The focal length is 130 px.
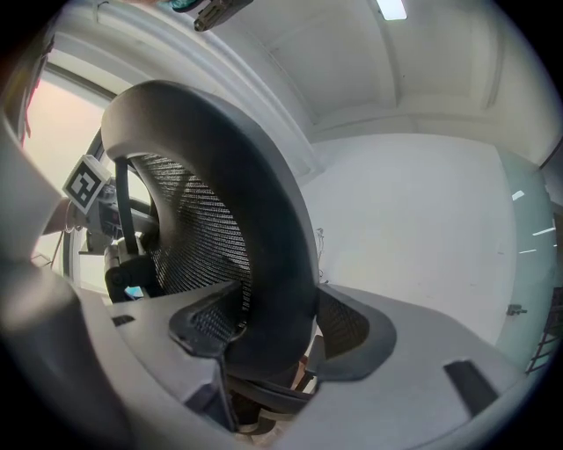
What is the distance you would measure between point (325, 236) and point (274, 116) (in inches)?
44.35

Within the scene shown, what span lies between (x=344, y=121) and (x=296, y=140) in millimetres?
1090

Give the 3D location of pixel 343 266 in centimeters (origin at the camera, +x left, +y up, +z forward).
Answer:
(-52.0, -37.5, 103.2)

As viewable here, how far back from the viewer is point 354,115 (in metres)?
1.431

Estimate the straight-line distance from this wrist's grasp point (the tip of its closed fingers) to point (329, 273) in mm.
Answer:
1134

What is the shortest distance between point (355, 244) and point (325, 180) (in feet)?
2.470

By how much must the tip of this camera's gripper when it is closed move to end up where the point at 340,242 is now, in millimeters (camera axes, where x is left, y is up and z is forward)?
(-528, -121, 1002)

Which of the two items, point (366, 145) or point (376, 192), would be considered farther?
point (366, 145)

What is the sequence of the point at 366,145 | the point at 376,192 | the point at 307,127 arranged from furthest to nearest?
the point at 307,127
the point at 366,145
the point at 376,192

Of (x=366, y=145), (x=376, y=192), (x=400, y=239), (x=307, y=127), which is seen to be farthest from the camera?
(x=307, y=127)

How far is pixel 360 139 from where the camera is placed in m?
1.242

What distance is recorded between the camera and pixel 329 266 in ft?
3.615

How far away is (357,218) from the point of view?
3.517 ft

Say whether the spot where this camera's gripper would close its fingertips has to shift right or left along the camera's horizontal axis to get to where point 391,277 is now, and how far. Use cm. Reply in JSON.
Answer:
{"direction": "right", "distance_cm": 82.5}

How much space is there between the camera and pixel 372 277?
2.859 feet

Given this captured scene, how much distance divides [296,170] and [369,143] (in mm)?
897

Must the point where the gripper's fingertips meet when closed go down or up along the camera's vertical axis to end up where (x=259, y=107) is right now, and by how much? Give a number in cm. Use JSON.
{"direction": "up", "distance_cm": 92.8}

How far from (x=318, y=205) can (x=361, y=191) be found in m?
0.444

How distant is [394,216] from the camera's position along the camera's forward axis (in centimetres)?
88.0

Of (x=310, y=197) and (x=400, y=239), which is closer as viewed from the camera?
(x=400, y=239)

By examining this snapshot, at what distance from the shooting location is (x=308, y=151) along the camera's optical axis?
46.72 inches

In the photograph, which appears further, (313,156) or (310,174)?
(310,174)

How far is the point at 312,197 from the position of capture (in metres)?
1.421

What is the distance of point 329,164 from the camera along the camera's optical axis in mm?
1396

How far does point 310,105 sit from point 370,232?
2.046m

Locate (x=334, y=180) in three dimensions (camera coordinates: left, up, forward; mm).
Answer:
(-555, 440, 1308)

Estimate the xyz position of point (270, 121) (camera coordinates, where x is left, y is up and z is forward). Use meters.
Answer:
(0.094, 0.835, 0.945)
